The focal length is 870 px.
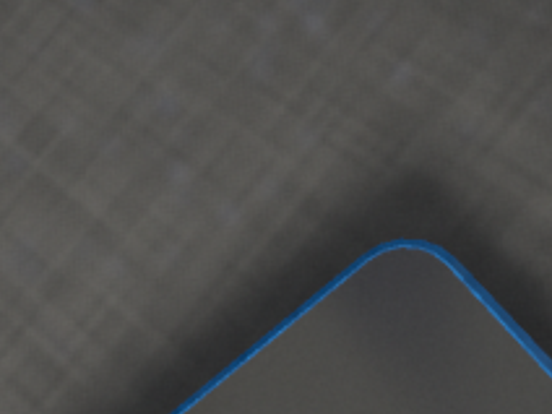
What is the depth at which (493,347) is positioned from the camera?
0.400 ft

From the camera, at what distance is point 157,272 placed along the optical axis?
149mm

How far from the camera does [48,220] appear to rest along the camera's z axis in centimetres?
15.8

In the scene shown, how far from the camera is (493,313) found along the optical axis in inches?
4.88

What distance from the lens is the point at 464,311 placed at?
0.125m
